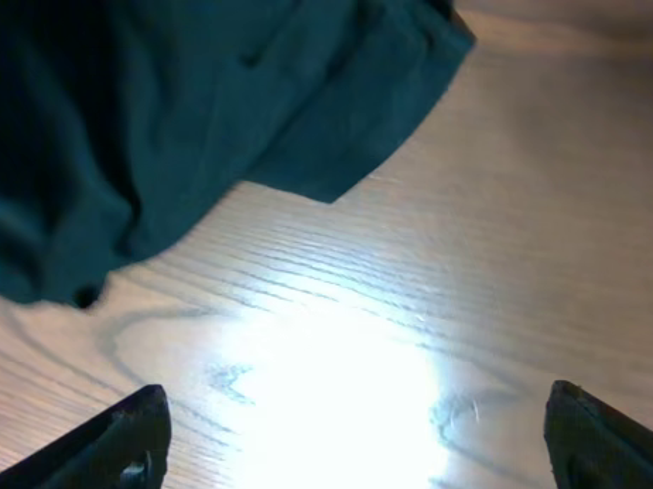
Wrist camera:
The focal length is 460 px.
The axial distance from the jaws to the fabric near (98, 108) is 23cm.
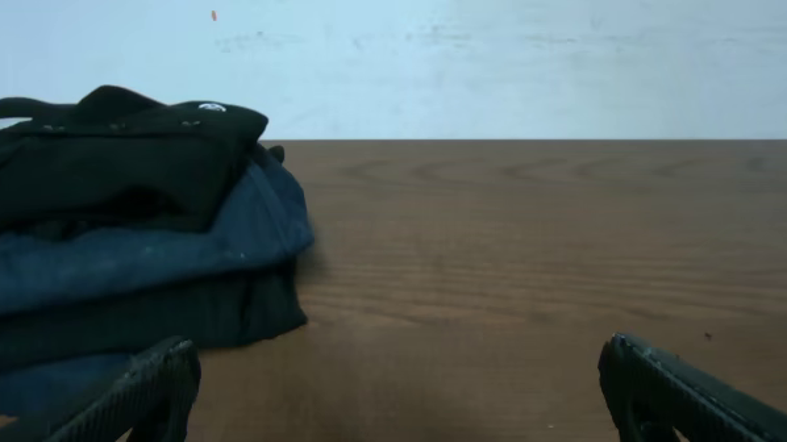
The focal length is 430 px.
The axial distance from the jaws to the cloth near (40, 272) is 12cm.
